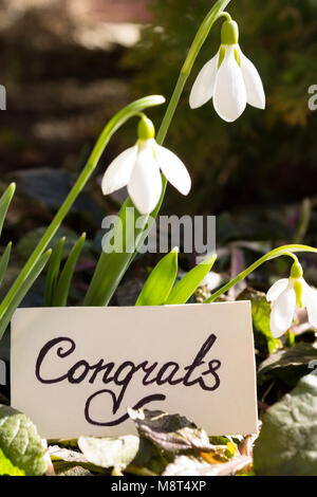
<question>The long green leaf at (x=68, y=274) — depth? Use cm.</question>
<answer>36.0 cm.</answer>
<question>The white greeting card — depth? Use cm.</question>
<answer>35.2 cm.</answer>
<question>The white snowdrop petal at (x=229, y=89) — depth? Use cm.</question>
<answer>31.3 cm.</answer>
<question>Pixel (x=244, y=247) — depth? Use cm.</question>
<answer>50.0 cm.</answer>
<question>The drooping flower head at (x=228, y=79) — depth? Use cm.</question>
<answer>31.4 cm.</answer>
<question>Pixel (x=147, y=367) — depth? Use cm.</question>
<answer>35.3 cm.</answer>
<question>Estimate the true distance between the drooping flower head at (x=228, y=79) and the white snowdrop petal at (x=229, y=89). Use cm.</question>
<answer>0.3 cm.</answer>
